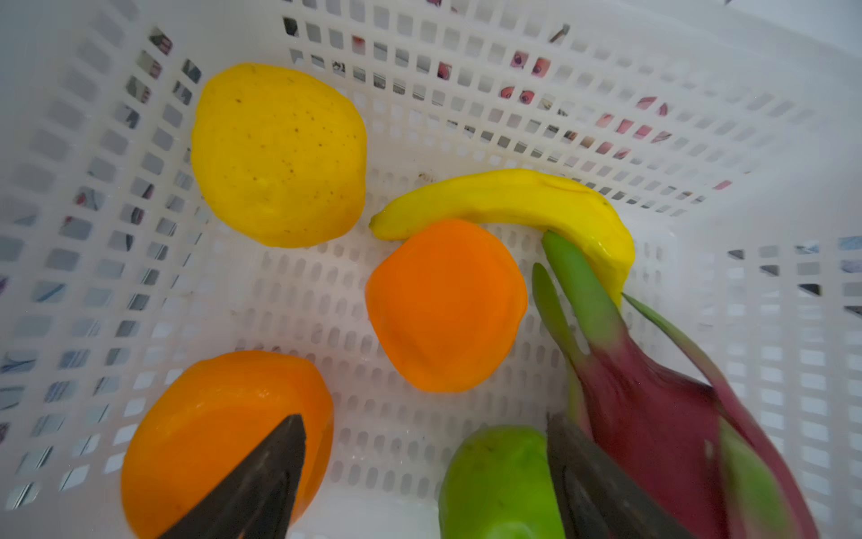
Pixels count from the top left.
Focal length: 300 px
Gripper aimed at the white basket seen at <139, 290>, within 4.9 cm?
nope
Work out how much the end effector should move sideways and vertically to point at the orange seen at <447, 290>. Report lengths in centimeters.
right: 0.9, then up: 1.8
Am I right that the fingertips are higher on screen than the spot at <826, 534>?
yep
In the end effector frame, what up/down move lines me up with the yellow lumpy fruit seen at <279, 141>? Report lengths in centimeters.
up: 7.5
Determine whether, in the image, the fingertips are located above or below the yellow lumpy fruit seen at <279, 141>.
below
